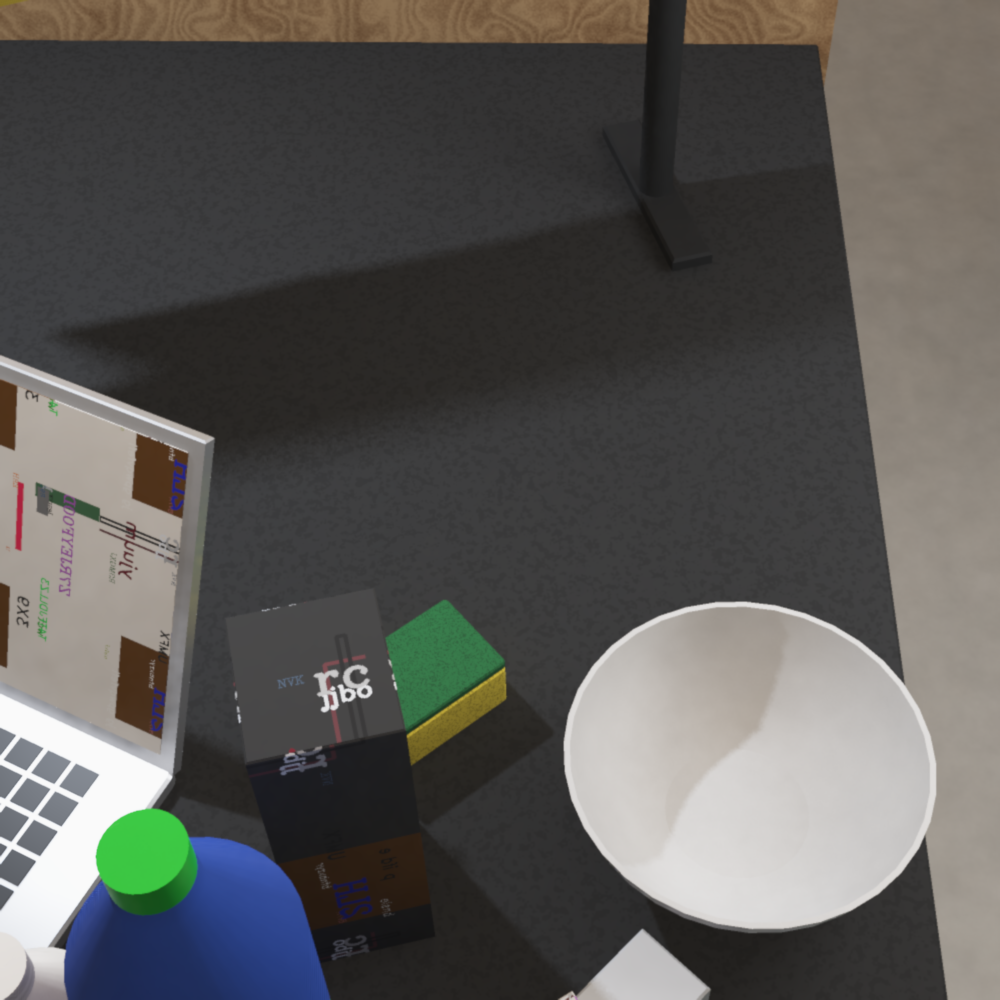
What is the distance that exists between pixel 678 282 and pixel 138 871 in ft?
2.33

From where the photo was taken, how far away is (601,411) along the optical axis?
3.389ft

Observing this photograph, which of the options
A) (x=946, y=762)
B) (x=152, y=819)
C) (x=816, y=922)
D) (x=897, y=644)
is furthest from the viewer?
(x=946, y=762)

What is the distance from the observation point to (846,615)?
3.040 feet

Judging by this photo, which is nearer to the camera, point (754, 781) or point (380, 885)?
point (380, 885)

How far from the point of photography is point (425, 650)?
2.857 feet

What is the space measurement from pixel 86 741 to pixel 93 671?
46mm

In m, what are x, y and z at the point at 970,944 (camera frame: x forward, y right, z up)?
(1.687, 0.508, -0.480)

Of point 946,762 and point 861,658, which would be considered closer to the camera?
point 861,658

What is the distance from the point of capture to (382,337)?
1.08 metres

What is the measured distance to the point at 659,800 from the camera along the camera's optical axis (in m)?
0.85

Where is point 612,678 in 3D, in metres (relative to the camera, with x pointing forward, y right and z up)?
(0.843, 0.061, -0.096)

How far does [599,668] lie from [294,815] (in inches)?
8.42

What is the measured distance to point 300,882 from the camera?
72.7cm

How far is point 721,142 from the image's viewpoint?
1.20 m

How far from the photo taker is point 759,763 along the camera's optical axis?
2.828ft

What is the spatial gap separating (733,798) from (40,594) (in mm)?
393
